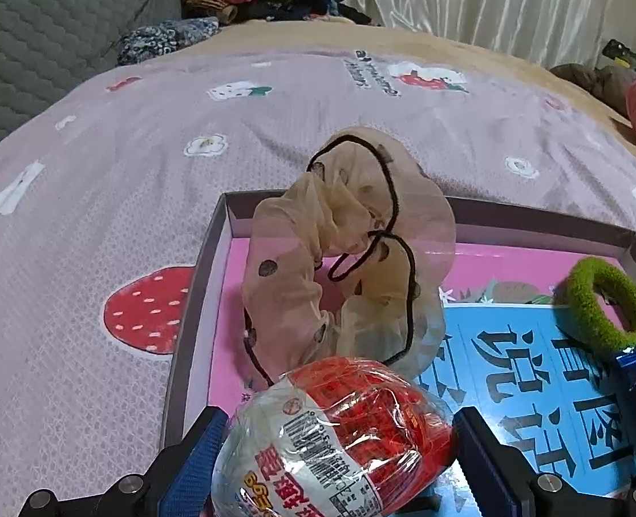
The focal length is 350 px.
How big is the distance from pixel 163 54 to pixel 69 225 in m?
0.78

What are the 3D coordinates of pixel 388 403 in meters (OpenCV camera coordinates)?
(0.019, 0.038, 0.087)

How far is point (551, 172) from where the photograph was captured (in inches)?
10.92

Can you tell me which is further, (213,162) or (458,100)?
(458,100)

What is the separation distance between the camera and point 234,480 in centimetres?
7.6

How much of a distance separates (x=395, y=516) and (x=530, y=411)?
0.08m

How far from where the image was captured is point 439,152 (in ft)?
0.90

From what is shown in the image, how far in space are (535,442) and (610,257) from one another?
0.18 m

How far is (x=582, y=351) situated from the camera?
15.0cm

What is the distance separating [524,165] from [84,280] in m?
0.35

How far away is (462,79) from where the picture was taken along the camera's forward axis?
20.14 inches

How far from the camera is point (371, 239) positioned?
0.433 feet

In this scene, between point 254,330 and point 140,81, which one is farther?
point 140,81

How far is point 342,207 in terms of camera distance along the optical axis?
0.455 ft

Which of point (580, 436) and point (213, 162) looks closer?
point (580, 436)

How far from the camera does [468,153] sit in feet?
0.92

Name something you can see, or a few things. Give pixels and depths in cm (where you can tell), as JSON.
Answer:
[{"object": "beige sheer scrunchie", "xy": [349, 269]}, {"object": "shallow grey-walled box", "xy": [212, 246], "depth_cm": 16.2}, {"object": "lilac strawberry-print sheet", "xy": [93, 201], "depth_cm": 22.4}, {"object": "green fuzzy hair ring", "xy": [606, 302]}, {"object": "grey quilted cushion", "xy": [7, 40]}]

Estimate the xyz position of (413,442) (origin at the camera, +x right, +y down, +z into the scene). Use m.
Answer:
(0.025, 0.048, 0.081)
